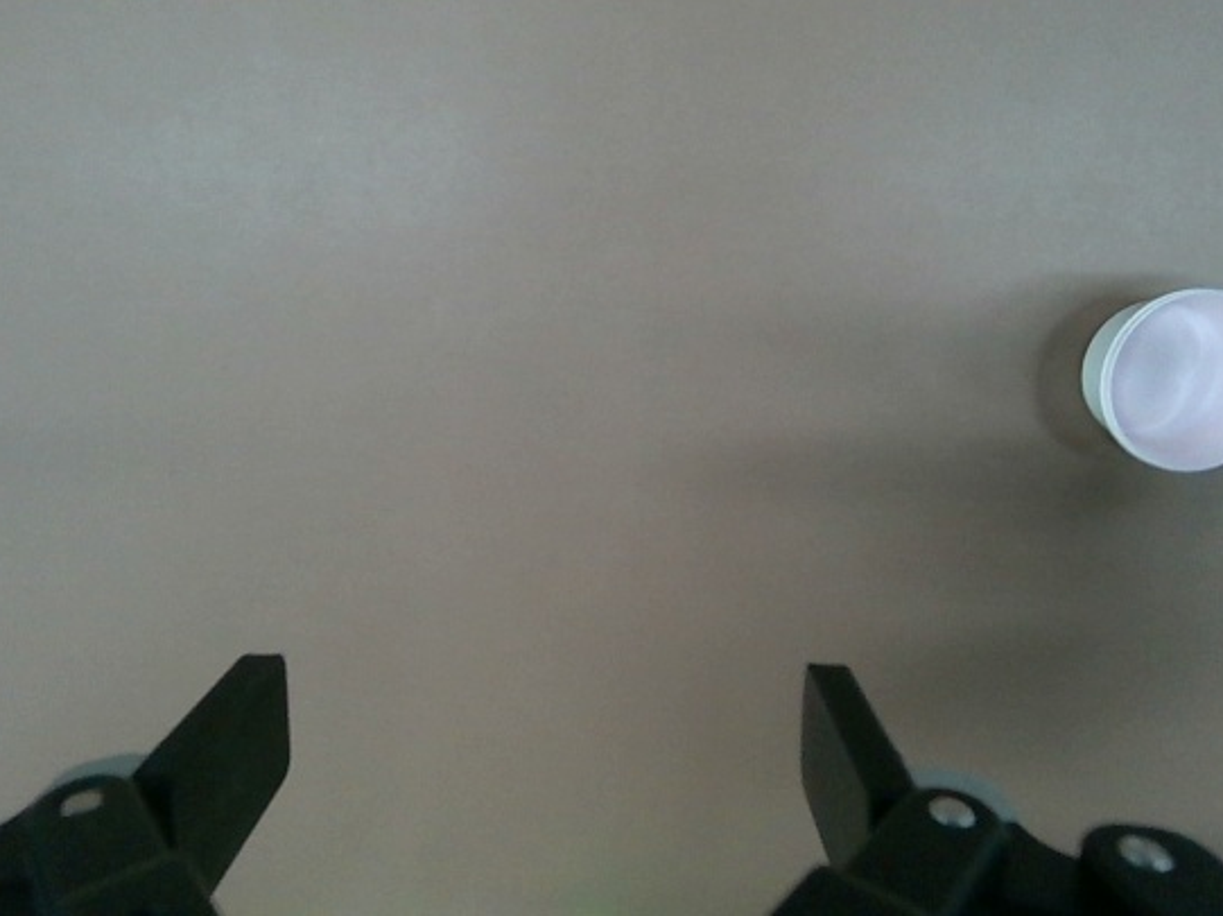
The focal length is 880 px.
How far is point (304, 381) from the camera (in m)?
0.606
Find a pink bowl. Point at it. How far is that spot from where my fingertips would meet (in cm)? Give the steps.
Where the fingertips would meet: pixel (546, 714), depth ≈ 16.4 cm
Pink bowl: pixel (1192, 381), depth ≈ 58.8 cm
Ahead = object depth - fingertip depth = 58.8 - 16.4 = 42.4 cm
Right of the fingertips ≈ 41.0 cm
Down from the fingertips ≈ -6.4 cm
Straight-line distance = sqrt(ahead^2 + right^2 + down^2) = sqrt(42.4^2 + 41.0^2 + (-6.4)^2) = 59.3 cm
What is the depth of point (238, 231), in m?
0.591
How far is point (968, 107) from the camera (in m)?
0.579
